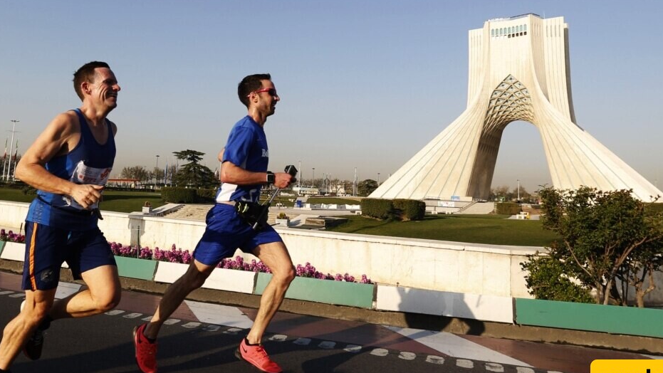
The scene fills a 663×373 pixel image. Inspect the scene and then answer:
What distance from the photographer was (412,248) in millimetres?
10521

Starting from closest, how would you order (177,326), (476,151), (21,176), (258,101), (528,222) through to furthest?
(21,176)
(258,101)
(177,326)
(528,222)
(476,151)

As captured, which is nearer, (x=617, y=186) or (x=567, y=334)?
(x=567, y=334)

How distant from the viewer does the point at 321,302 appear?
6784mm

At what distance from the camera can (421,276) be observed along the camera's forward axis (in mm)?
10332

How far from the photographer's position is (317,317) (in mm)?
6529

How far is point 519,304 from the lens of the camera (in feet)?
19.1

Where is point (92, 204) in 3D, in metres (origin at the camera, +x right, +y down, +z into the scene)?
(-1.61, 0.12, 3.14)

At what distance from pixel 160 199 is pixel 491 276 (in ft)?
126

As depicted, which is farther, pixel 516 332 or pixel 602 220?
pixel 602 220

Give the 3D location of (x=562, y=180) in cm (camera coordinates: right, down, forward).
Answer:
(2793, -72, 5469)

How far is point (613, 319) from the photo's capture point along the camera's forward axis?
547cm

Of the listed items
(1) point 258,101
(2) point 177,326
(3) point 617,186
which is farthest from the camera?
(3) point 617,186

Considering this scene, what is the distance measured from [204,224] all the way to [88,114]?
10.4 metres

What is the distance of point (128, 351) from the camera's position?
4.47 m

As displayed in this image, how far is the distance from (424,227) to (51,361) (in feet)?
70.9

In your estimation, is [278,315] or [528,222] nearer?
[278,315]

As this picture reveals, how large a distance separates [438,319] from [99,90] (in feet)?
15.8

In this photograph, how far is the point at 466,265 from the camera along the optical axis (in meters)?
9.87

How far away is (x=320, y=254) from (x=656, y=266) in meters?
7.21

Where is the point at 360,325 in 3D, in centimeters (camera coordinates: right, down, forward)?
(39, 187, 611)

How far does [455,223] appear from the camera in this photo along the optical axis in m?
26.4

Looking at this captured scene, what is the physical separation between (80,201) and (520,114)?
2772 inches
